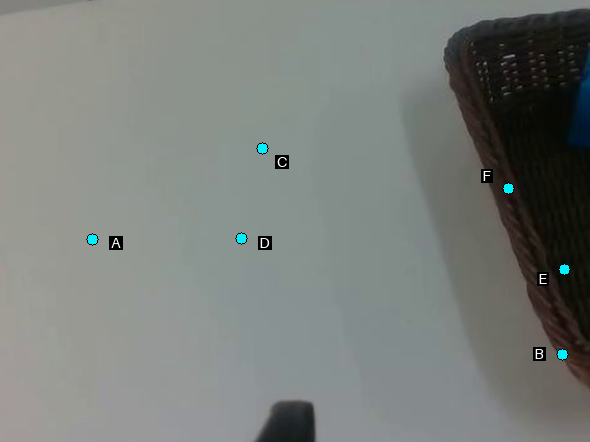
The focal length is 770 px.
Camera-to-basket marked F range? 44.6 cm
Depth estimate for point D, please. 53.2 cm
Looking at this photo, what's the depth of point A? 54.3 cm
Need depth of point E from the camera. 47.6 cm
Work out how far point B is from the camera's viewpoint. 38.8 cm
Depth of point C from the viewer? 59.1 cm
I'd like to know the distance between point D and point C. 9.0 cm
